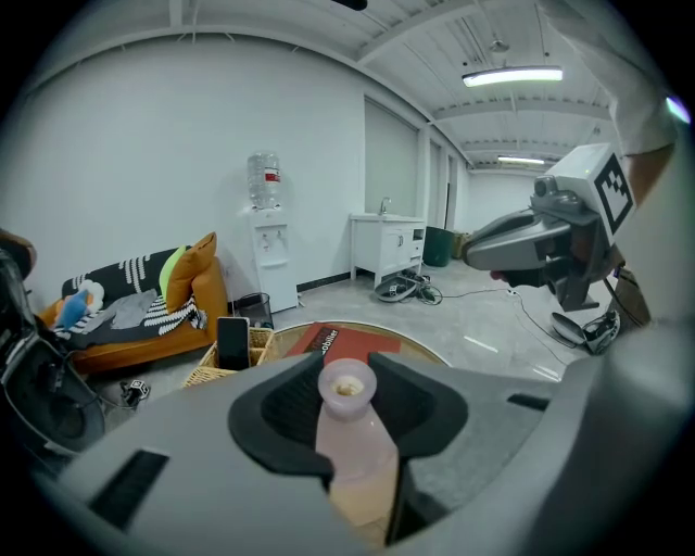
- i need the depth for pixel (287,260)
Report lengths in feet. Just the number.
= 4.2
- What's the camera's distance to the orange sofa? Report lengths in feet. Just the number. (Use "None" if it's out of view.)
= 2.3
